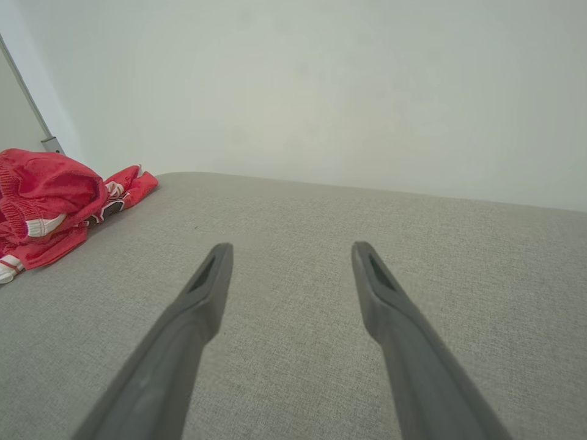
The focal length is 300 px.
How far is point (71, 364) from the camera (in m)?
0.234
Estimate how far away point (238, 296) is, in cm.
25.9
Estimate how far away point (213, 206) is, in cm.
40.3
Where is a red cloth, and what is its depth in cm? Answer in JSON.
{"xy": [51, 193], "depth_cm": 33.7}
